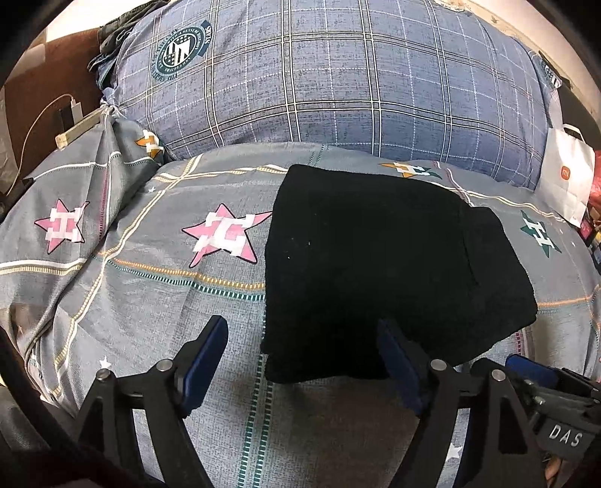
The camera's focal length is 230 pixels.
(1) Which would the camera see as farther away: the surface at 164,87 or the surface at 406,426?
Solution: surface at 164,87
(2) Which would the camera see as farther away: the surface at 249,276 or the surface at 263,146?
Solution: surface at 263,146
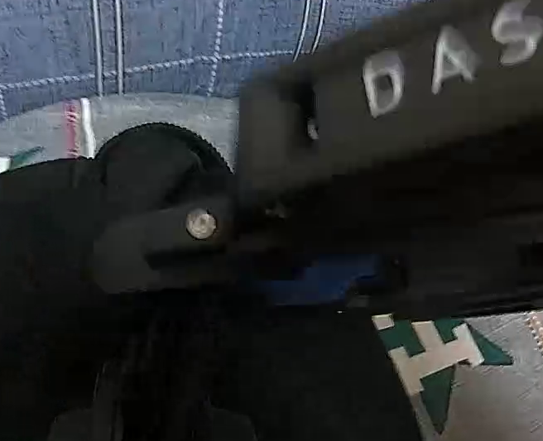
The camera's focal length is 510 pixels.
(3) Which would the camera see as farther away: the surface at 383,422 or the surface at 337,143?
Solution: surface at 383,422
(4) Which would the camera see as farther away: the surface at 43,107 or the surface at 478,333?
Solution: surface at 43,107
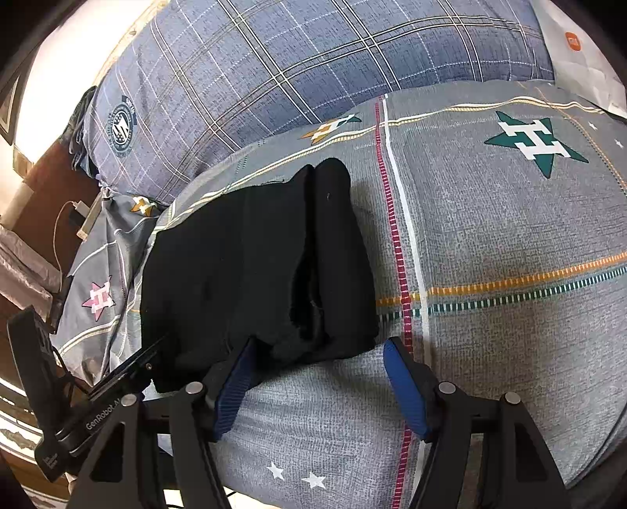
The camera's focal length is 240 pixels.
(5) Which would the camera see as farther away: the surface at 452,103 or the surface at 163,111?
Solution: surface at 163,111
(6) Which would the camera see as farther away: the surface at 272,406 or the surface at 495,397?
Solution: surface at 272,406
